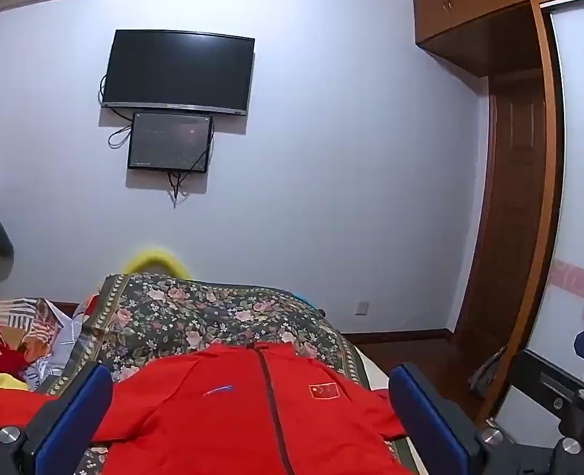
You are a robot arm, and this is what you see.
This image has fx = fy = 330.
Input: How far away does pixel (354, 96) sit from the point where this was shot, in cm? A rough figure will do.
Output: 178
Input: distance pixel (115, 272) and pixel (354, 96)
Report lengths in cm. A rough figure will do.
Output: 165
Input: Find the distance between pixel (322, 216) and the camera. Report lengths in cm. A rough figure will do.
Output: 185
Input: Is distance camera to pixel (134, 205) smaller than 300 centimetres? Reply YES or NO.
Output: YES
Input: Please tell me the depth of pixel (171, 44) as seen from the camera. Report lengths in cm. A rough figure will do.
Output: 136
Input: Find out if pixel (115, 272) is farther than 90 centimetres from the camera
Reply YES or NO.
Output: YES
